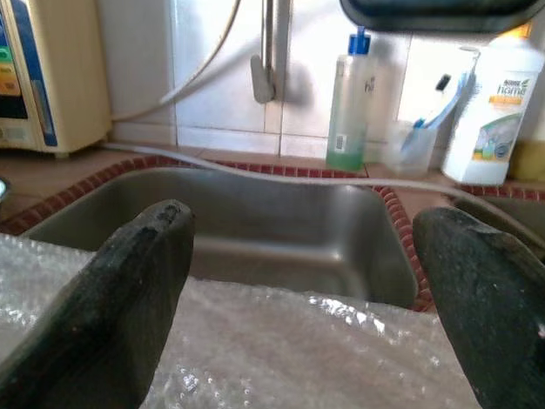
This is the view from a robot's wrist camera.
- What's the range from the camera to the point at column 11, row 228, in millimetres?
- Depth: 351 millimetres.
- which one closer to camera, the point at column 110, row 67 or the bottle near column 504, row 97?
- The closer one is the bottle near column 504, row 97.
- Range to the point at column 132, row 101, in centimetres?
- The camera is 62.0 centimetres from the point at column 132, row 101.
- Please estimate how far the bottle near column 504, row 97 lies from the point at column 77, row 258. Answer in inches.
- Somewhere around 21.5 inches.
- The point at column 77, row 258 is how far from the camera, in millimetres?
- Somewhere near 243 millimetres.
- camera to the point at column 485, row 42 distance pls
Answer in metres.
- 0.497 metres.
